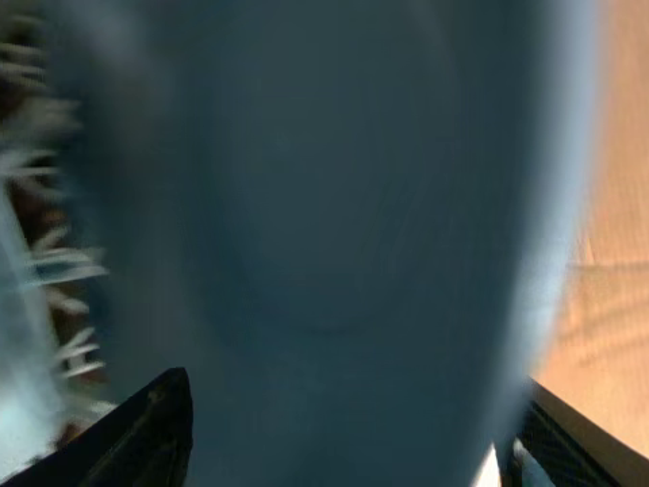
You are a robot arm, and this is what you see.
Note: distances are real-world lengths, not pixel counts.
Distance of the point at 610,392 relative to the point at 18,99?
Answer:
roughly 55.1 cm
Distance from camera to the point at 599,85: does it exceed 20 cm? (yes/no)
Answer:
yes
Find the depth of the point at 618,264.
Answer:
roughly 42.4 cm
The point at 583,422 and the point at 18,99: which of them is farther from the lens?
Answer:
the point at 18,99
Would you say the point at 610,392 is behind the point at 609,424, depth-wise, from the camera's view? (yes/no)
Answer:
yes
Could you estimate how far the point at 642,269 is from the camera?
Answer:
roughly 41.1 cm
